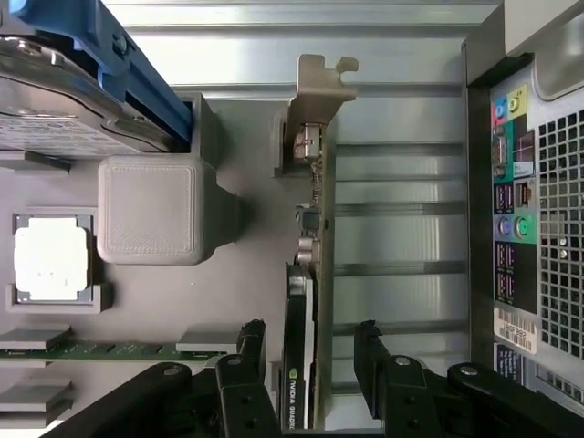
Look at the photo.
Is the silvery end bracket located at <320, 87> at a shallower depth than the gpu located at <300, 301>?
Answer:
Yes
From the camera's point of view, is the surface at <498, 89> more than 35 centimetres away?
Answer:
No
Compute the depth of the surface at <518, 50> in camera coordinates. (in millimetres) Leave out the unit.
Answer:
179
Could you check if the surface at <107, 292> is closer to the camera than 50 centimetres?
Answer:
Yes
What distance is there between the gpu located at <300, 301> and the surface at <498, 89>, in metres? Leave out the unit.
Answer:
0.175
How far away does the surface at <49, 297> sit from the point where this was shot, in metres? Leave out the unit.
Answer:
0.215
